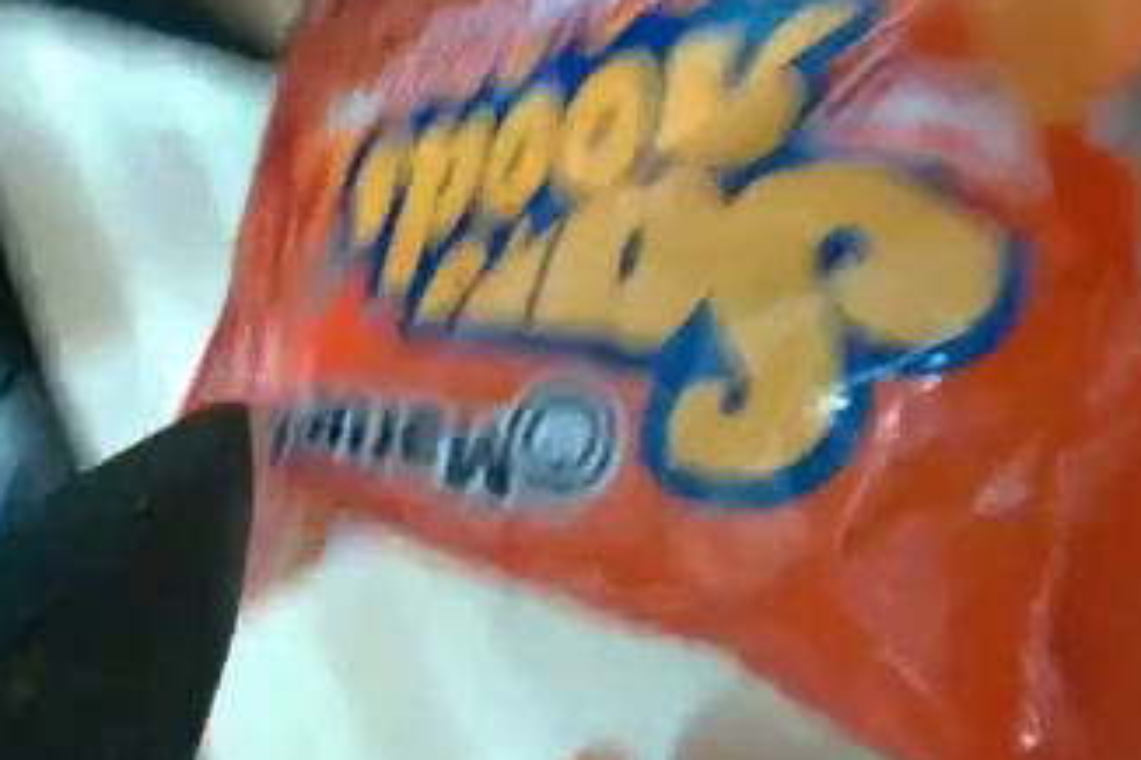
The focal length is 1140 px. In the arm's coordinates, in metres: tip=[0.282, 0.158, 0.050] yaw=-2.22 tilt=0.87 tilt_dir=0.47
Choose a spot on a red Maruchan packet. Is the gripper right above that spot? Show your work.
Red Maruchan packet: at (684, 330)
Spot straight below the gripper: (599, 452)
Gap right in the picture ≈ 0.017 m
Gap up in the picture ≈ 0.013 m
Picture right, in the arm's axes = (cos(yaw), sin(yaw)) = (cos(-2.22), sin(-2.22)) = (-0.605, -0.797)
Picture up, in the arm's axes = (-sin(yaw), cos(yaw)) = (0.797, -0.605)
Move = gap right × picture right + gap up × picture up = 0.017 × (-0.605, -0.797) + 0.013 × (0.797, -0.605) = (0.000, -0.021) m
Goal = tip + move = (0.282, 0.158) + (0.000, -0.021) = (0.282, 0.137) m
Length of the move = √(0.000² + (-0.021)²) = 0.021 m
Lined up (within 0.02 m)? 0.021 ≥ 0.02, so no
